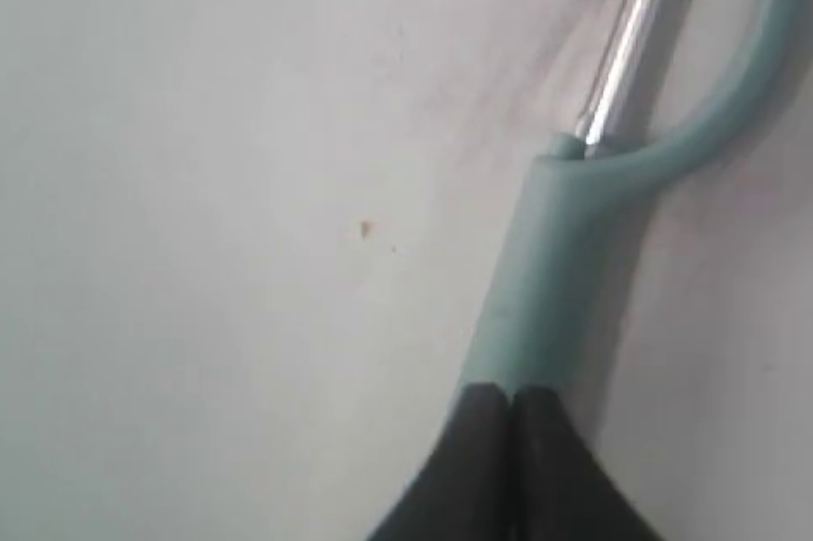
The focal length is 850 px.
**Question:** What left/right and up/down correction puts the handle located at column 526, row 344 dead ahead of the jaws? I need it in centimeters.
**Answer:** right: 0.6 / up: 0.3

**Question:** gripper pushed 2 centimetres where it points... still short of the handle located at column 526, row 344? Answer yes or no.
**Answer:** Yes

